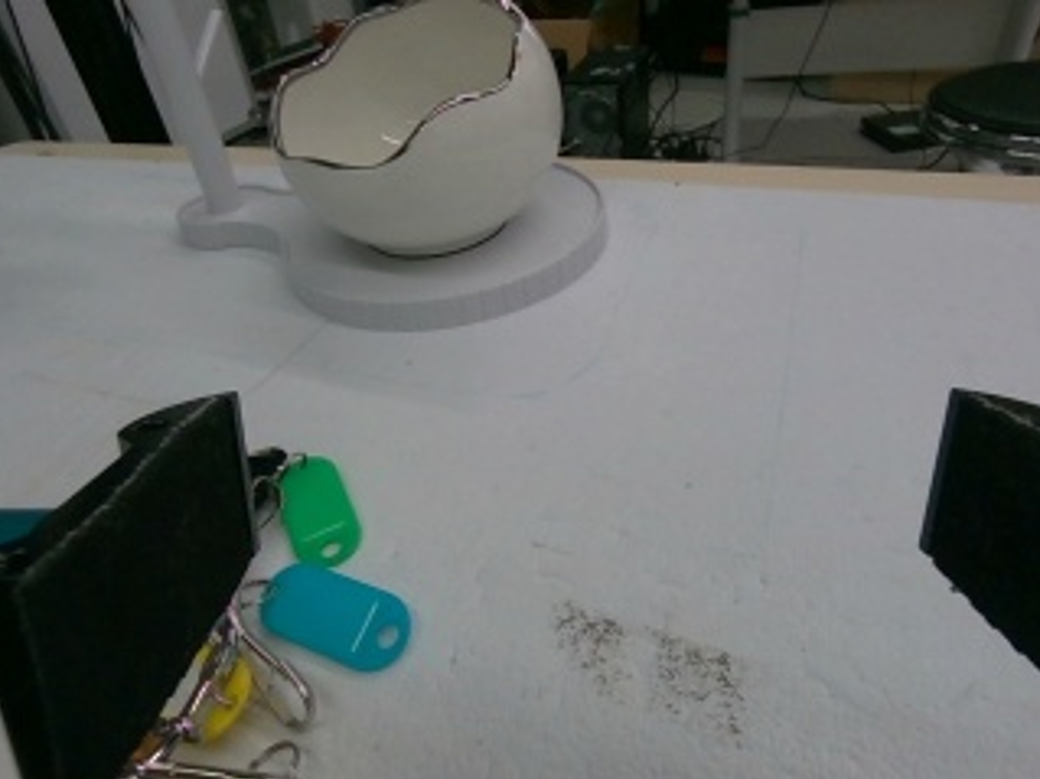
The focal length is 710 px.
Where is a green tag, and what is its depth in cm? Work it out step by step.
Position in the image: (321, 526)
Edge pixels: (283, 527), (346, 500)
Span in the image = sqrt((346 - 283)^2 + (527 - 500)^2) = 69 px
Physical span: about 2.1 cm
Depth = focal length * physical span / span in the image = 710 * 2.1 / 69 = 21.6 cm
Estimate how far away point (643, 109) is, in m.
1.803
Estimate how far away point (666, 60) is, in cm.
244.8
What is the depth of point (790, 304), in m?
0.298
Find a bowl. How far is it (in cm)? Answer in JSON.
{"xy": [366, 115], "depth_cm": 36.6}
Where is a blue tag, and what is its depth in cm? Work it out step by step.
Position in the image: (327, 611)
Edge pixels: (322, 653), (351, 580)
Span in the image = sqrt((351 - 322)^2 + (653 - 580)^2) = 79 px
Physical span: about 2.0 cm
Depth = focal length * physical span / span in the image = 710 * 2.0 / 79 = 18.0 cm
